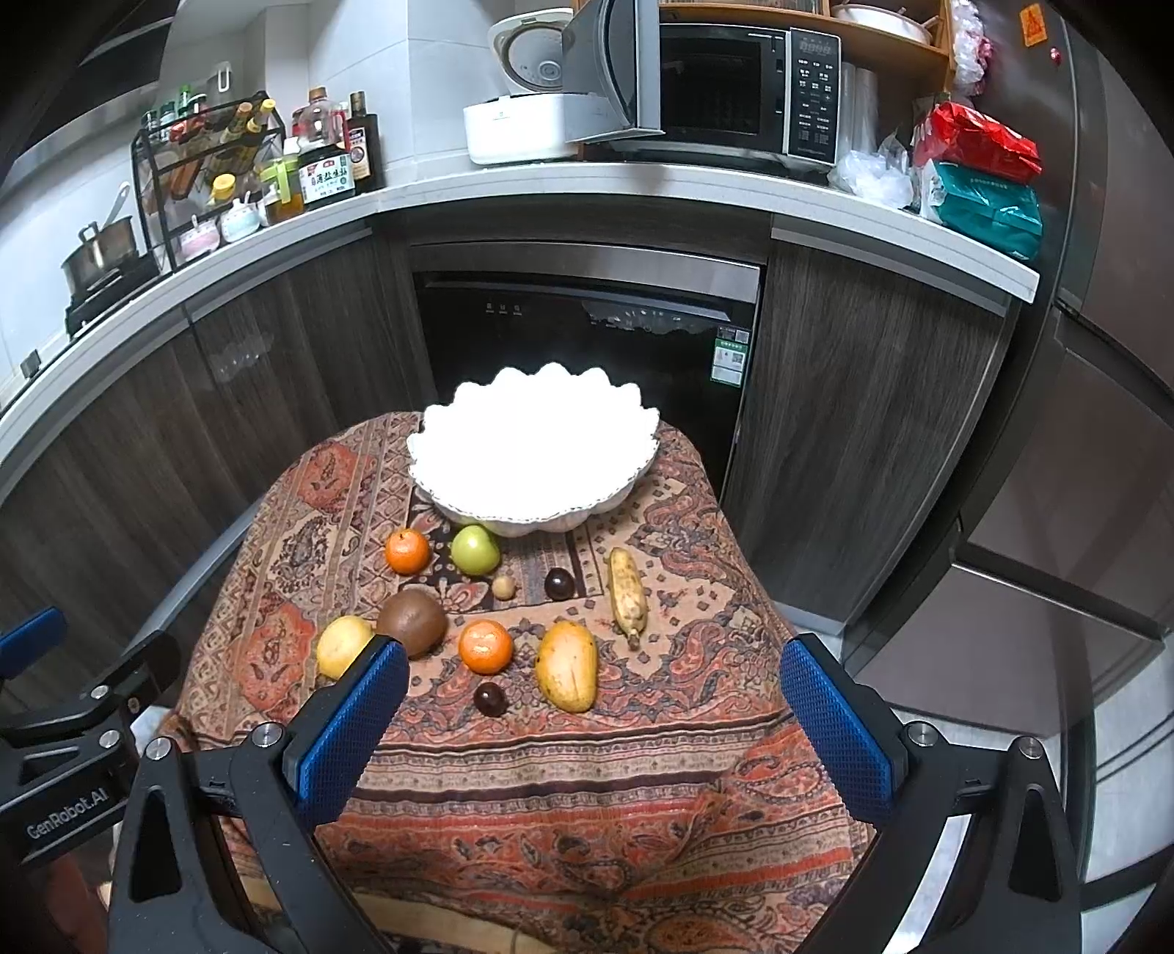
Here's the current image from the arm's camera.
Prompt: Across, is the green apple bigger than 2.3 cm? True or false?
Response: true

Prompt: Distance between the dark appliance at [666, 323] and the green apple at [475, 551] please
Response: approximately 39.8 cm

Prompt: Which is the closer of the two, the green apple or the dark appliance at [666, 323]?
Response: the green apple

